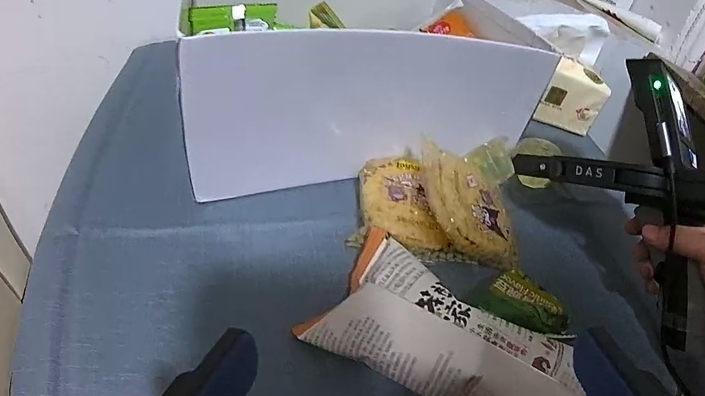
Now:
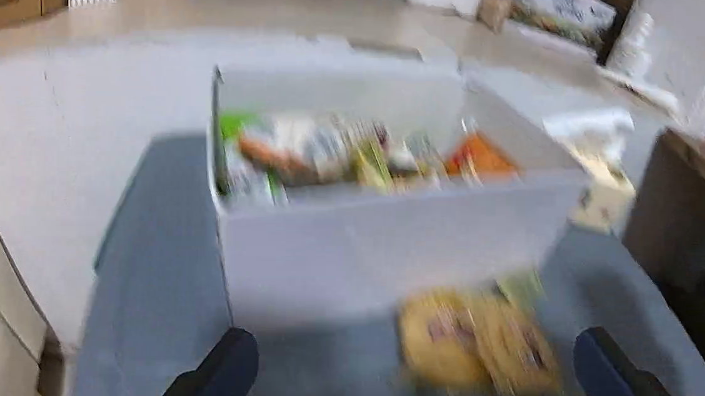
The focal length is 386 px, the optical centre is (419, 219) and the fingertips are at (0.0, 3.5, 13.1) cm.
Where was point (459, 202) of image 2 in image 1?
[423, 48]
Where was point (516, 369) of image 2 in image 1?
[471, 224]
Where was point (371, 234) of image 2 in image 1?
[333, 76]
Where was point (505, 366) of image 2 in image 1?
[460, 220]
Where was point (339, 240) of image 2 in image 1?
[296, 79]
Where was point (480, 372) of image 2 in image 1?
[437, 229]
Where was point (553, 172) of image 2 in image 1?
[521, 46]
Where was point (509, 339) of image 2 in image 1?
[464, 192]
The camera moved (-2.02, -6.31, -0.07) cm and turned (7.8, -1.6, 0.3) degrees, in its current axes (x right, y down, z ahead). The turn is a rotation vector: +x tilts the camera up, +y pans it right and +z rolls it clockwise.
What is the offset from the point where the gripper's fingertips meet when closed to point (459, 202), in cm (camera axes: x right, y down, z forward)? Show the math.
Match in image 1: (423, 48)
Lens distortion: too large to triangulate
Estimated depth ≈ 23.7 cm
Right of the camera = (x - centre x) · depth / focal length = (459 - 419) · 23.7 / 386 = 2.5 cm
Down from the camera = (y - centre y) · depth / focal length = (202 - 219) · 23.7 / 386 = -1.0 cm
Offset = (right, down, depth) - fingertips = (2.5, -1.0, 23.7) - (0.0, 3.5, 13.1) = (2.5, -4.5, 10.6) cm
Between the fingers? no
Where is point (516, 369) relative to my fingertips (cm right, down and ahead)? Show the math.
Match in image 1: (471, 224)
Lens distortion: too large to triangulate
Estimated depth ≈ 24.5 cm
Right of the camera ≈ 6.7 cm
Down from the camera ≈ 10.3 cm
Offset = (right, down, depth) - fingertips = (6.7, 10.3, 24.5) - (0.0, 3.5, 13.1) = (6.7, 6.8, 11.4) cm
Between the fingers? no
